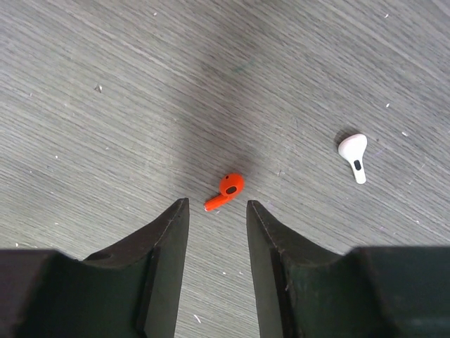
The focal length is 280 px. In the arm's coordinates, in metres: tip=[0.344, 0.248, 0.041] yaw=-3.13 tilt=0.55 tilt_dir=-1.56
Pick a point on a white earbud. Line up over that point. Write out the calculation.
White earbud: pixel (352, 148)
Going straight down, the gripper lands at: (217, 188)
Error right in the image ≈ 0.076 m
Error up in the image ≈ 0.027 m
Image right, in the arm's axes = (cos(yaw), sin(yaw)) = (cos(-3.13), sin(-3.13)) = (-1.000, -0.012)
Image up, in the arm's axes = (-sin(yaw), cos(yaw)) = (0.012, -1.000)
Move = error right × image right + error up × image up = 0.076 × (-1.000, -0.012) + 0.027 × (0.012, -1.000) = (-0.076, -0.028) m
Goal = tip + move = (0.344, 0.248) + (-0.076, -0.028) = (0.268, 0.220) m
Distance to move = √((-0.076)² + (-0.028)²) = 0.081 m
Lined up before the move (within 0.02 m)? 0.081 ≥ 0.02, so no
